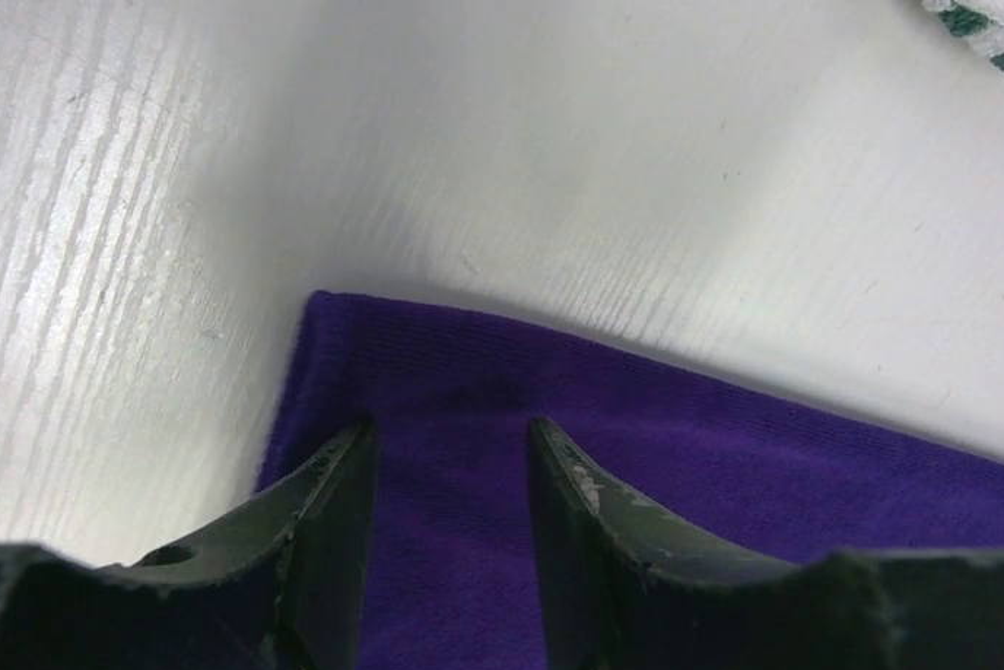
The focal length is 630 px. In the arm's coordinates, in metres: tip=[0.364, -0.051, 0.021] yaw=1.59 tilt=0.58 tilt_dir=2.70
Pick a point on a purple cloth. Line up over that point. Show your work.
Purple cloth: pixel (790, 478)
Where the gripper would land: (444, 421)
Gap right in the image ~ 0.115 m
Gap up in the image ~ -0.040 m
Image right, in the arm's axes = (cos(yaw), sin(yaw)) = (cos(1.59), sin(1.59)) = (-0.019, 1.000)
Image up, in the arm's axes = (-sin(yaw), cos(yaw)) = (-1.000, -0.019)
Move = gap right * image right + gap up * image up = 0.115 * (-0.019, 1.000) + (-0.040) * (-1.000, -0.019) = (0.038, 0.116) m
Goal = tip + move = (0.364, -0.051) + (0.038, 0.116) = (0.402, 0.065) m
Length of the move = sqrt(0.038**2 + 0.116**2) = 0.122 m
Already lined up (within 0.02 m)? 0.122 >= 0.02, so no
